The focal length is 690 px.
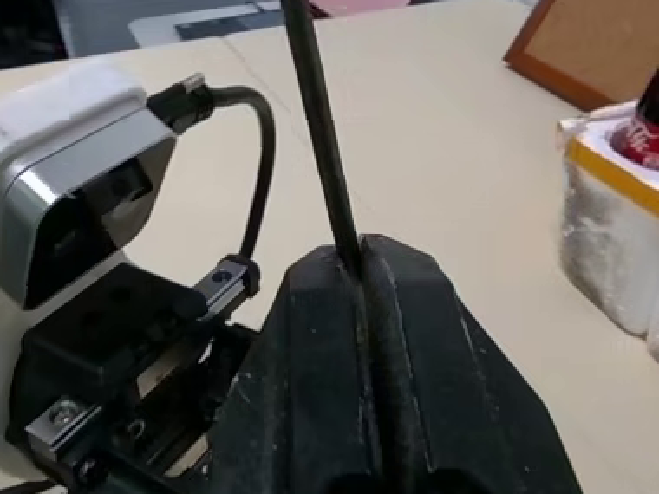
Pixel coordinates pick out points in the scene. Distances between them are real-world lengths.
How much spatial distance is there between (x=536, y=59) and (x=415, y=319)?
66.7cm

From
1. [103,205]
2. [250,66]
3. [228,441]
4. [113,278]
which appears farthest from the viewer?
[250,66]

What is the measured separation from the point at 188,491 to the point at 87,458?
0.024 metres

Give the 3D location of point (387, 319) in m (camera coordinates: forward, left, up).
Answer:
(0.075, -0.006, -0.008)

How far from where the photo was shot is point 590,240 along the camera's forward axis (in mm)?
403

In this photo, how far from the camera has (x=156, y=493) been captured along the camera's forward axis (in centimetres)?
14.8

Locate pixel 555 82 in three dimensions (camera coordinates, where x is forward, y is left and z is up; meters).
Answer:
(0.653, -0.214, 0.156)

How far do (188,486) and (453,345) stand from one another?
0.323ft

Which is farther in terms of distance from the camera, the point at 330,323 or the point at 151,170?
the point at 151,170

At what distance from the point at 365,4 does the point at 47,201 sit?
3.372ft

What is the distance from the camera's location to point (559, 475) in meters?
0.063

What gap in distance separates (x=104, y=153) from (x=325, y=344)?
0.089 m

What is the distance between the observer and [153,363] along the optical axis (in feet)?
0.544

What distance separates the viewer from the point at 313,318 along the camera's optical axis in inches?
2.92

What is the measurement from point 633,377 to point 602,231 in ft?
0.262

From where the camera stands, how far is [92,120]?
0.144m

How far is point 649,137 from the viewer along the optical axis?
371 mm

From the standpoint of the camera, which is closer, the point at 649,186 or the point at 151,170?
the point at 151,170

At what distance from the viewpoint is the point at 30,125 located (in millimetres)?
134

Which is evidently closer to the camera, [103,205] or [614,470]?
[103,205]

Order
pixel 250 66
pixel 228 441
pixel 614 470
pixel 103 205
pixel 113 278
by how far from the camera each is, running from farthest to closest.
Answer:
pixel 250 66
pixel 614 470
pixel 113 278
pixel 103 205
pixel 228 441

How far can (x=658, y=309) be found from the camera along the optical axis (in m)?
0.374

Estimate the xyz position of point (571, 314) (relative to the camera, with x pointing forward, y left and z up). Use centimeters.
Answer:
(42.1, -14.4, -4.0)
